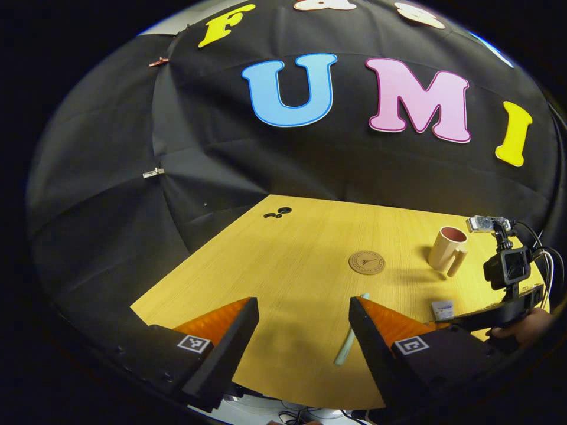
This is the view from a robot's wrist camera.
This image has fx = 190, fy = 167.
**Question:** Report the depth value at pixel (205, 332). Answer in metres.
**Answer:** 0.089 metres

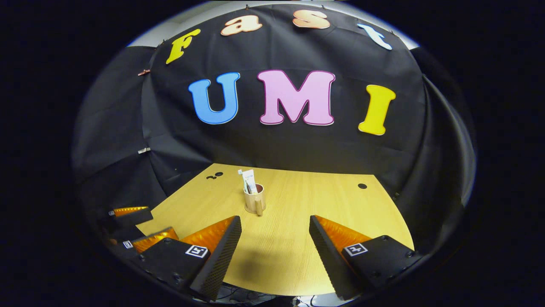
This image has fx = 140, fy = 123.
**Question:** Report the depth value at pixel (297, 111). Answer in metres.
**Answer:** 0.618 metres

